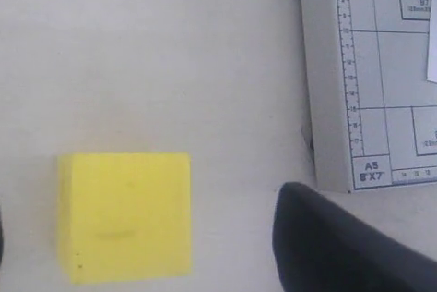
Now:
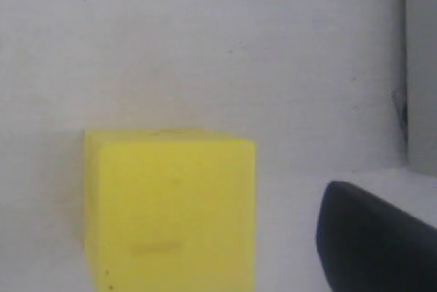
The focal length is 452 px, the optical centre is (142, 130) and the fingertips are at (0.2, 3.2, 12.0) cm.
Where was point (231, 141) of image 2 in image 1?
[171, 154]
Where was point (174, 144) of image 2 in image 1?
[128, 156]
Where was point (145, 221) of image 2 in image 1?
[106, 214]
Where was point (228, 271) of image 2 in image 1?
[171, 254]
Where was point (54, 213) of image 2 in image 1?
[32, 224]
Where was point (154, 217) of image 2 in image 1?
[113, 212]
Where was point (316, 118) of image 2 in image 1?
[242, 148]
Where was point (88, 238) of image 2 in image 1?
[60, 241]
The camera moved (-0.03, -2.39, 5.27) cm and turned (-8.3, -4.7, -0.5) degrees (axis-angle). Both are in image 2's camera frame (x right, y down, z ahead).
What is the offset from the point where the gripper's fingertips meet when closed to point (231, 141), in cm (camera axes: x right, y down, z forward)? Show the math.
Same point in image 1: (171, 154)
Lens distortion: small
Corrected for the turn = (171, 154) rotated by (8.3, 4.7, 0.5) degrees = (209, 89)
Shift in y = 89 - 141 = -52 px
Pixels from centre = 89 - 130 = -41 px
Depth = (focal length * move down - pixels from centre * move ahead) / shift = (452 * (-2.39) - (-41) * 5.27) / (-52) = (-1080.28 - (-216.07)) / (-52) = -864.21 / (-52) = 16.6 cm
Right of the camera = (x - centre x) * depth / focal length = (231 - 142) * 16.6 / 452 = 3.3 cm
Down from the camera = (y - centre y) * depth / focal length = (141 - 130) * 16.6 / 452 = 0.4 cm
From the fingertips = (right, down, depth) - fingertips = (3.3, 0.4, 16.6) - (0.2, 3.2, 12.0) = (3.1, -2.8, 4.6) cm
If I closed now, would that point be between the fingertips? no
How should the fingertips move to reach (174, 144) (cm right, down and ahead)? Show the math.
Same point in image 1: (128, 156)
Lens distortion: small
Corrected for the turn = (128, 156) rotated by (8.3, 4.7, 0.5) degrees = (165, 90)
Shift in y = 90 - 144 = -54 px
Pixels from centre = 90 - 130 = -40 px
Depth = (focal length * move down - pixels from centre * move ahead) / shift = (452 * (-2.39) - (-40) * 5.27) / (-54) = (-1080.28 - (-210.8)) / (-54) = -869.48 / (-54) = 16.1 cm
Right of the camera = (x - centre x) * depth / focal length = (174 - 142) * 16.1 / 452 = 1.1 cm
Down from the camera = (y - centre y) * depth / focal length = (144 - 130) * 16.1 / 452 = 0.5 cm
From the fingertips = (right, down, depth) - fingertips = (1.1, 0.5, 16.1) - (0.2, 3.2, 12.0) = (0.9, -2.7, 4.1) cm
If I closed now, would that point be between the fingertips? no
